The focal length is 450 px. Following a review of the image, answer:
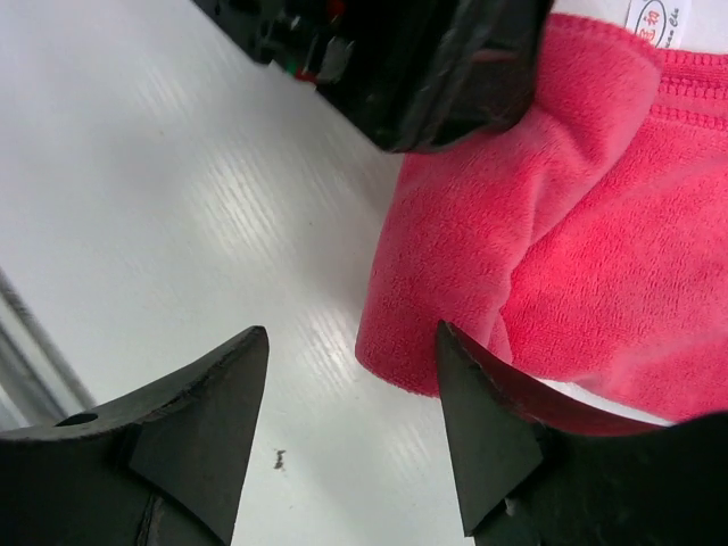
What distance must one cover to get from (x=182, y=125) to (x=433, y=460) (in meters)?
0.210

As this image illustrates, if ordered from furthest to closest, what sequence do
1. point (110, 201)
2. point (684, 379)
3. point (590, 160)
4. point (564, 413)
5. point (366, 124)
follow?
point (110, 201)
point (684, 379)
point (590, 160)
point (366, 124)
point (564, 413)

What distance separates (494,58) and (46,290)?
24.5cm

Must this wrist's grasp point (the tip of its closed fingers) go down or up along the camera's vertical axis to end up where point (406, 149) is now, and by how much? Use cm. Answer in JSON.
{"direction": "up", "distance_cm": 4.7}

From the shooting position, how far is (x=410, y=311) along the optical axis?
0.505 feet

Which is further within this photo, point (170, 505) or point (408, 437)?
point (408, 437)

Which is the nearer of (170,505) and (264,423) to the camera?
(170,505)

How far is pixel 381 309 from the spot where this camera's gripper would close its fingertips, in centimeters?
1.6

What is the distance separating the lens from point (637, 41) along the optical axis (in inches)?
5.26

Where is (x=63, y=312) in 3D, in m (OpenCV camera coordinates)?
(-0.162, 0.019, 0.237)

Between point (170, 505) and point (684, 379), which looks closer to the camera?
point (170, 505)

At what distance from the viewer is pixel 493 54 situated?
0.112 m

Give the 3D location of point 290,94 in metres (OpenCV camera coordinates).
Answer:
(-0.035, -0.084, 0.207)

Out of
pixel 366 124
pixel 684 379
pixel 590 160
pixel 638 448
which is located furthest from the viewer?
pixel 684 379

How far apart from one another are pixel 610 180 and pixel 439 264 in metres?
0.094

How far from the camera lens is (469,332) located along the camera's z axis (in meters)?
0.153

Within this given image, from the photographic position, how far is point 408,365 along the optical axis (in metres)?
0.157

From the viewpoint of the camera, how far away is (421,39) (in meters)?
0.085

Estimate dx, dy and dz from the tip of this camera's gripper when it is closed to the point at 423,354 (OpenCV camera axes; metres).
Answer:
(0.025, 0.008, 0.006)

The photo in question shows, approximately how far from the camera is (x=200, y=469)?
0.089 m

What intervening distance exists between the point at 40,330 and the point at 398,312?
8.13 inches

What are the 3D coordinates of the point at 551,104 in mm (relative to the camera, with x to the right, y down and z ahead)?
(58, -54, 141)

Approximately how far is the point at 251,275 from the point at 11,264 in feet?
0.427

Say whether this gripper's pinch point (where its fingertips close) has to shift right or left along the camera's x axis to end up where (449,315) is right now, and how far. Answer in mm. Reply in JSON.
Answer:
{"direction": "right", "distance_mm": 33}

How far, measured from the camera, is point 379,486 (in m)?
0.240

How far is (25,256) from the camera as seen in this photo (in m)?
0.233

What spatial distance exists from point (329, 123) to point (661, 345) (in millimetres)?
179
